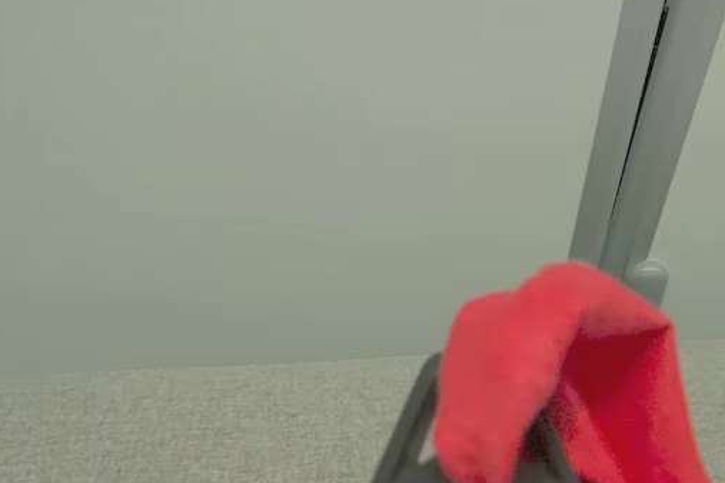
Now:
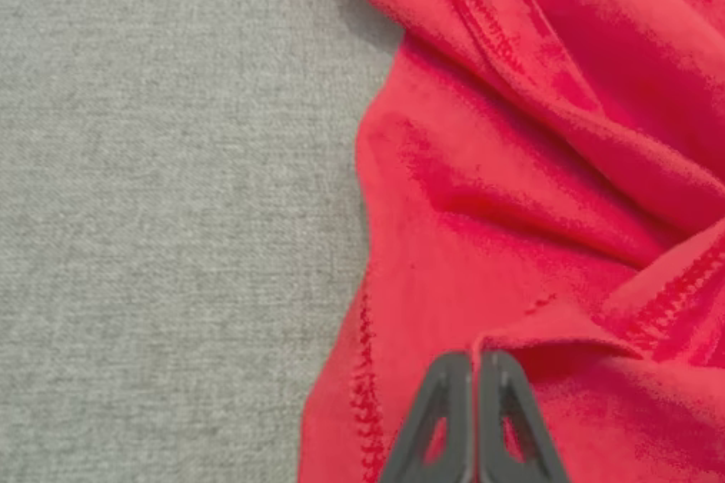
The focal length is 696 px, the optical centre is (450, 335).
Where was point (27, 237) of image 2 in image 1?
out of view
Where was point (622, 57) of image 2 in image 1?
out of view
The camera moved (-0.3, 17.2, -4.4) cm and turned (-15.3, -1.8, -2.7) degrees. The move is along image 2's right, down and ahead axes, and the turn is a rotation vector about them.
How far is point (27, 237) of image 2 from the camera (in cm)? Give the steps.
Same point in image 1: out of view, so can't triangulate
Depth ≈ 14.6 cm
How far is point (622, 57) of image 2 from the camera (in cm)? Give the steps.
Same point in image 1: out of view, so can't triangulate
Depth ≈ 16.2 cm
